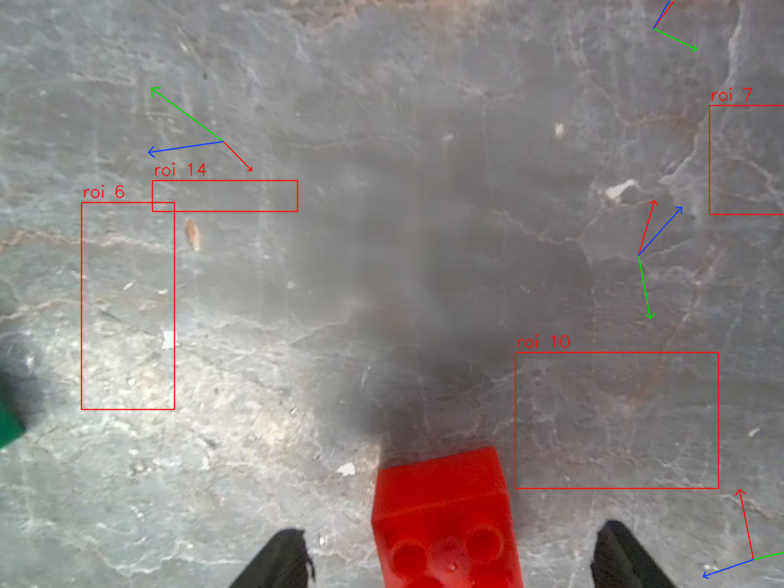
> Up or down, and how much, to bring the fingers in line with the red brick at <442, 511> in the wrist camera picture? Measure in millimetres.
Up: 5 millimeters.
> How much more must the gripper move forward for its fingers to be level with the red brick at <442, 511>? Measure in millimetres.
9 millimeters.
